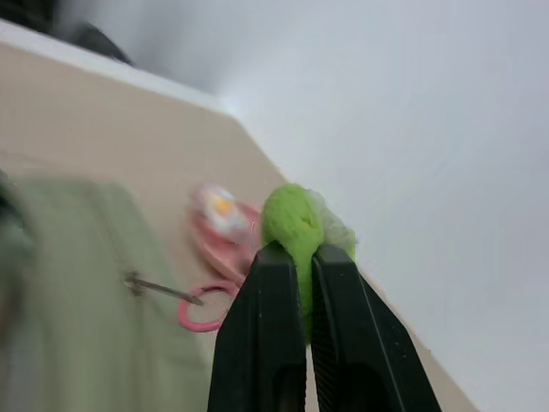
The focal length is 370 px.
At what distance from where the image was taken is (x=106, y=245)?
0.33 meters

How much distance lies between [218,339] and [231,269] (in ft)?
1.11

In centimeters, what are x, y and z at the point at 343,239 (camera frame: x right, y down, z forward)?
(1.7, 0.8, 9.4)

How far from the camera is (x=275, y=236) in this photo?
0.09 meters

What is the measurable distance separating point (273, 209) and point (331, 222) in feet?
0.05

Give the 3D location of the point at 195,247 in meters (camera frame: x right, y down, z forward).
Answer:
(-0.093, 0.048, 0.433)

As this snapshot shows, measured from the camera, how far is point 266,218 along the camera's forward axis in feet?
0.31

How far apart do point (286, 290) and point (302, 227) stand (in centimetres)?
2.2

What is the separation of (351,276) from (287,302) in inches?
0.60

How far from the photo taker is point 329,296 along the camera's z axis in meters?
0.07

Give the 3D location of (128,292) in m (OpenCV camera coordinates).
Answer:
(-0.122, 0.072, 0.304)

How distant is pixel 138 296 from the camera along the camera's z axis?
1.006 feet

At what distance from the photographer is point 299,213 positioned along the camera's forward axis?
3.56 inches

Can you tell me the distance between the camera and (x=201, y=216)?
17.85 inches

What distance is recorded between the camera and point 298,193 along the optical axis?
9.5 cm

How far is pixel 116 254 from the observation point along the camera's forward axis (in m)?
0.33
